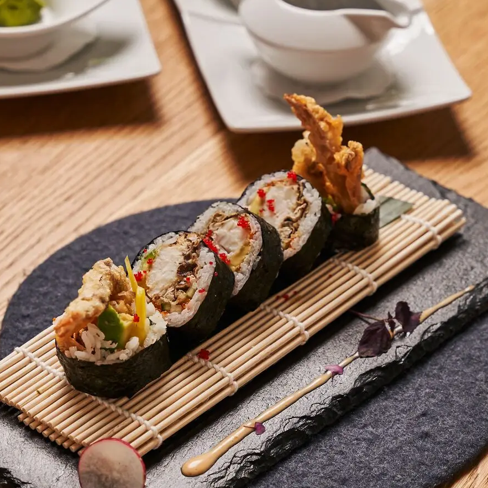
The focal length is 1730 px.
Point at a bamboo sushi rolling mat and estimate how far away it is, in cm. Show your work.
Position in the image: (225, 349)
Opposite edges: (33, 428), (461, 226)
Size in pixels = sqrt((461 - 33)^2 + (428 - 226)^2) = 473 px
True size: about 21.0 cm
Depth = focal length * true size / size in pixels = 1730 * 21.0 / 473 = 76.8 cm
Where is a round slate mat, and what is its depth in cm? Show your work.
Position in the image: (341, 448)
Opposite edges: (23, 284), (474, 461)
Size in pixels = sqrt((474 - 23)^2 + (461 - 284)^2) = 484 px
True size: about 21.4 cm
Depth = focal length * true size / size in pixels = 1730 * 21.4 / 484 = 76.5 cm
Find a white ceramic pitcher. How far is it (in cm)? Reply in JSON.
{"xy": [310, 15], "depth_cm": 94.5}
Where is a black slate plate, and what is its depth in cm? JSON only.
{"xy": [290, 428], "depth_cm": 75.1}
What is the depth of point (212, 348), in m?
0.778
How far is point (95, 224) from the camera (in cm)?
89.0
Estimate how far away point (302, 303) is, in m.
0.806
